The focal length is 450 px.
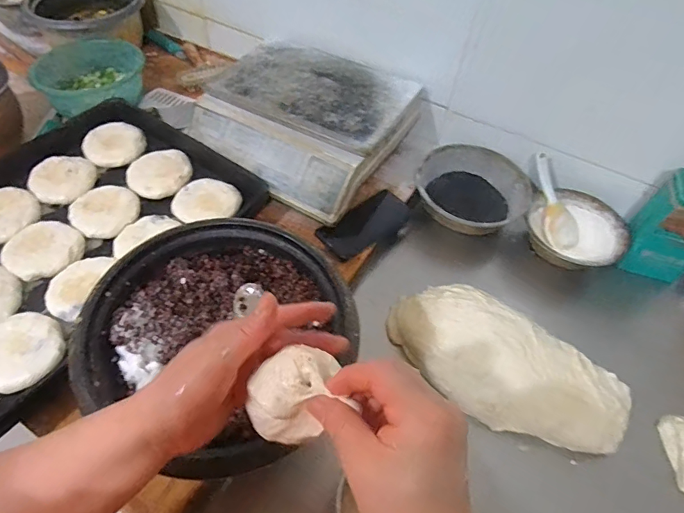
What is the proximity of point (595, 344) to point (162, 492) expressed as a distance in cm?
73.7

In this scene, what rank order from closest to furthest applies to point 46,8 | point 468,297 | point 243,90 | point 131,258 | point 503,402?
1. point 131,258
2. point 503,402
3. point 468,297
4. point 243,90
5. point 46,8

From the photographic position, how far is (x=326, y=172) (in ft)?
2.34

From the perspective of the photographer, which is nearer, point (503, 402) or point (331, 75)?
point (503, 402)

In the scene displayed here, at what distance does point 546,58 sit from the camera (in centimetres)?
78.8

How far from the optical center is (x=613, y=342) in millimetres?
823

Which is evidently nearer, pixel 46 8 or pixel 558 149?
pixel 558 149

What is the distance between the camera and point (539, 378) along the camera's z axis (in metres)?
0.62

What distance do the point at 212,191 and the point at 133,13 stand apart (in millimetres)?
563

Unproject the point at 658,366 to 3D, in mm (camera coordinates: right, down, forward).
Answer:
(539, 188, 817)

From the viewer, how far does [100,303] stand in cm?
47.4

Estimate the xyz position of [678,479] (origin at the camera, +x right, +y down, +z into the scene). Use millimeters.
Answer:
(413, 276, 591)

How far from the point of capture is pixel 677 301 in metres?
0.79

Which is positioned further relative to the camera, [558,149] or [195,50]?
[195,50]

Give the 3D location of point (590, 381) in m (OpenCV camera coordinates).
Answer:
(0.329, 0.167, 0.628)

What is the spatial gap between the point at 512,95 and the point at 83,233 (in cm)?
75.7

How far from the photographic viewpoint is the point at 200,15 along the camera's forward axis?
97.1 cm

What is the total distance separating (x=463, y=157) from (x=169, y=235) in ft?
1.86

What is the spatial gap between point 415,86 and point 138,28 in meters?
0.67

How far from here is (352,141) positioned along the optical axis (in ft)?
2.33

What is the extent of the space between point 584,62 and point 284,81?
0.50m

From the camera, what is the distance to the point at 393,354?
65.0 cm

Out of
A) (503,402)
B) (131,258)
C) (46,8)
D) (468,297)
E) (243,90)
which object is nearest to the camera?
(131,258)
